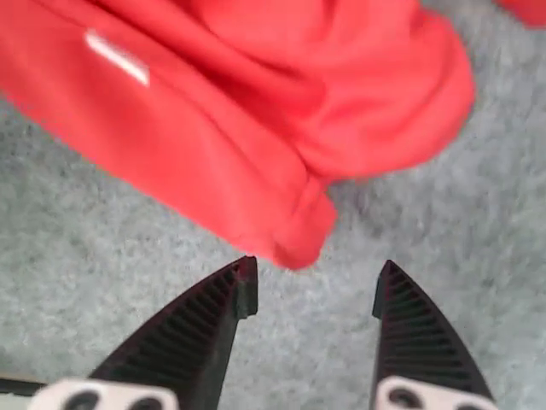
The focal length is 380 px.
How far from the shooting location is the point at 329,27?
0.479 ft

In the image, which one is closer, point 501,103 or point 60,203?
point 501,103

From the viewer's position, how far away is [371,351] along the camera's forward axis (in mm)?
227

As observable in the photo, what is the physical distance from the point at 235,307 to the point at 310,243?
7.5cm

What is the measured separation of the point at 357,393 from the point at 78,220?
192 millimetres

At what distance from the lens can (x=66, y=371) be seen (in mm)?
237

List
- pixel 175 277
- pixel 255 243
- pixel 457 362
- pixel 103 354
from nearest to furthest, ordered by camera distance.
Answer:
pixel 457 362
pixel 255 243
pixel 175 277
pixel 103 354

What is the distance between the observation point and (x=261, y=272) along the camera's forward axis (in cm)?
20.4

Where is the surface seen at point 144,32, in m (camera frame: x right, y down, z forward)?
(-0.054, -0.068, 0.152)

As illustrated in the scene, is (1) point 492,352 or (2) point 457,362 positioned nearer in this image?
(2) point 457,362

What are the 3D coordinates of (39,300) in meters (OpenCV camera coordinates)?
(-0.133, 0.052, 0.213)

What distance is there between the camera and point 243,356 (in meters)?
0.230

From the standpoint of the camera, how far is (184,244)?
196mm

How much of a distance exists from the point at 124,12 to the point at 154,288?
13.3 centimetres

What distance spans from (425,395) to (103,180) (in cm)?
16.2

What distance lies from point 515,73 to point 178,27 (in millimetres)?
137

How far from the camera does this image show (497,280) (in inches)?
8.04

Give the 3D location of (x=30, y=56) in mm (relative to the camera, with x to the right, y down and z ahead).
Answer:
(-99, -58, 151)

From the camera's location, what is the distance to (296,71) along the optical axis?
15.6 cm

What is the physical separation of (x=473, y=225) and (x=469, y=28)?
0.298ft

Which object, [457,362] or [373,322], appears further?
[373,322]

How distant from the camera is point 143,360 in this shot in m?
0.084

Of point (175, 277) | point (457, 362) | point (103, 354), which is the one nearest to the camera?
point (457, 362)
